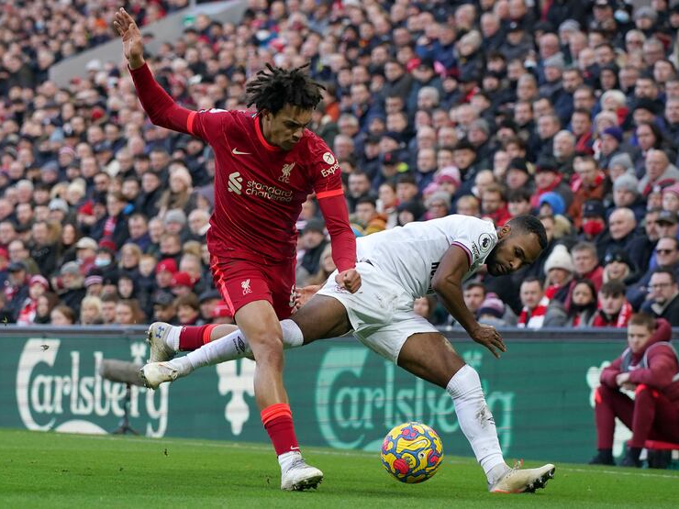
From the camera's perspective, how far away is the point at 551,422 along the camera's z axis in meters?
12.3

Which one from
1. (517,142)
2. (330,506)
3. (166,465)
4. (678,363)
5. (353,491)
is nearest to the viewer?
(330,506)

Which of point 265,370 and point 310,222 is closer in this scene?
point 265,370

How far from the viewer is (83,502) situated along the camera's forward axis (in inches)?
248

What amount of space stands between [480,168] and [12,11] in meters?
19.7

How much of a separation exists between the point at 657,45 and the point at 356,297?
914 centimetres

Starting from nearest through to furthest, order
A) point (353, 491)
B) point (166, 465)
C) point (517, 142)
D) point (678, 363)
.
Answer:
point (353, 491) < point (166, 465) < point (678, 363) < point (517, 142)

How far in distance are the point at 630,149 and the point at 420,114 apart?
145 inches

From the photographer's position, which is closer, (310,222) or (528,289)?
(528,289)

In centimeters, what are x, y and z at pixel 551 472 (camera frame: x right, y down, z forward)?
(122, 125, 745)

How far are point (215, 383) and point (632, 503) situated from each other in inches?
299

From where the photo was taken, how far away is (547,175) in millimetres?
14788

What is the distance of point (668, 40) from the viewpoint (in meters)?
16.6

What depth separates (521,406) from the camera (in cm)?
1241

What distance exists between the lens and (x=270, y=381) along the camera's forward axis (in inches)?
290

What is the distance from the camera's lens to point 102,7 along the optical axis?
31.6 metres

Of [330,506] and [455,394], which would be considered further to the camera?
[455,394]

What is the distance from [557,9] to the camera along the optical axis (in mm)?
18447

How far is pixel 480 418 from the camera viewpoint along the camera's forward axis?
25.5 feet

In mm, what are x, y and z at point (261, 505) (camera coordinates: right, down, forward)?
(-377, 1222, 6335)

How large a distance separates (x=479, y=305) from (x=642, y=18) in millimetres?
5210

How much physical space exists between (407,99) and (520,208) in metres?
5.15

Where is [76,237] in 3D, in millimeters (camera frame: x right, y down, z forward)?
(-4047, -254, 20092)
